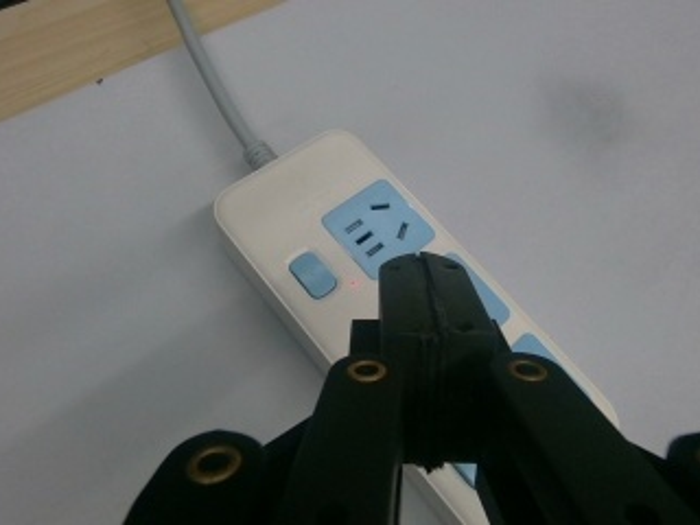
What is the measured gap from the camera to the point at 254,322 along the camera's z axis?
0.647 feet

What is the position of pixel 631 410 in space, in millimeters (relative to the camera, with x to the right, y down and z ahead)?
(121, 63, 197)

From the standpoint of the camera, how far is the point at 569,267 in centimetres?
22.2

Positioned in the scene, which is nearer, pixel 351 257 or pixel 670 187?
pixel 351 257

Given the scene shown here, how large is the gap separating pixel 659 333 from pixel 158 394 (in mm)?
219

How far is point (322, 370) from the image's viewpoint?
18.3 cm

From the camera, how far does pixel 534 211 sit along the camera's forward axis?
233mm

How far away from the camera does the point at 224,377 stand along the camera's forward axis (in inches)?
7.39

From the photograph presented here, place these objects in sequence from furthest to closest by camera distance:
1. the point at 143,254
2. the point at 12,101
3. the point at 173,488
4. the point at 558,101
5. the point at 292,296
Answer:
the point at 558,101 → the point at 12,101 → the point at 143,254 → the point at 292,296 → the point at 173,488

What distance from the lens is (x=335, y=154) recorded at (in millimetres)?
199

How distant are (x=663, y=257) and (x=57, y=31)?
1.124 feet

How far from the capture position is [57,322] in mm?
191

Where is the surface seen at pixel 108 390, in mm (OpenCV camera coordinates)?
(-91, 48, 183)

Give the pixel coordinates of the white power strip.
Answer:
(370, 263)

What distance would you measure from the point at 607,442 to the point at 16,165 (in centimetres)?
24.8

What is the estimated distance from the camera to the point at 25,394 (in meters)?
0.180

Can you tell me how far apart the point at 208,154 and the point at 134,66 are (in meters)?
0.065

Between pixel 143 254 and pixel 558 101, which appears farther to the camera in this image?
pixel 558 101
